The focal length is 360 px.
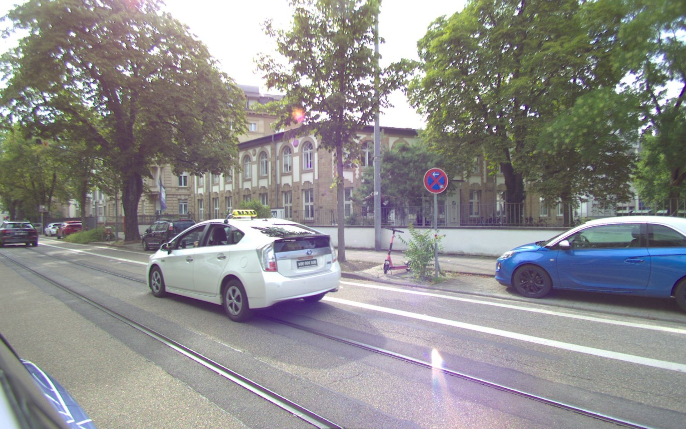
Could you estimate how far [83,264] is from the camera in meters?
12.8

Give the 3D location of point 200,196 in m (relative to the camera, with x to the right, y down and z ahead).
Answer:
(-14.43, -1.74, 37.50)

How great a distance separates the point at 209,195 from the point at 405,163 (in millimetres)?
23094

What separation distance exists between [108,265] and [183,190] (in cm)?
3687

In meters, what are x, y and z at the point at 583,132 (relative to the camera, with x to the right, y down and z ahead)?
(10.11, -3.23, 14.67)

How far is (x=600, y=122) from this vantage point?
1416 cm

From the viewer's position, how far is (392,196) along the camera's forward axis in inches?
756

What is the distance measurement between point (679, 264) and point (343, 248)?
5.07 meters

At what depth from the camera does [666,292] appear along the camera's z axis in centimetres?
548

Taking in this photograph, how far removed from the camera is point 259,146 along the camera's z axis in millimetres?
30454

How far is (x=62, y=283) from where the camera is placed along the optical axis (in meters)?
8.75

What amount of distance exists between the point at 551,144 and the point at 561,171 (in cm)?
164

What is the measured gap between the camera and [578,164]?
1636 cm

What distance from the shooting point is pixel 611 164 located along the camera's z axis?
56.5 feet

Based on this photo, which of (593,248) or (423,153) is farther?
(423,153)

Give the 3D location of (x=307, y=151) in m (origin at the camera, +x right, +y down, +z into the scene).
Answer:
(-2.27, -4.51, 26.81)

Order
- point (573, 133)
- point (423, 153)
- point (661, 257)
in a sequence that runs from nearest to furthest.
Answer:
1. point (661, 257)
2. point (573, 133)
3. point (423, 153)

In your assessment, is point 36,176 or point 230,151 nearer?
point 230,151

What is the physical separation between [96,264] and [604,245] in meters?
15.1

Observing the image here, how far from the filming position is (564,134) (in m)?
15.0

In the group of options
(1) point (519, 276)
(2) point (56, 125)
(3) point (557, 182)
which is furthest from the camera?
(2) point (56, 125)

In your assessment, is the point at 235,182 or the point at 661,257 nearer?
the point at 661,257

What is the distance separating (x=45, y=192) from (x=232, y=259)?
50.7m
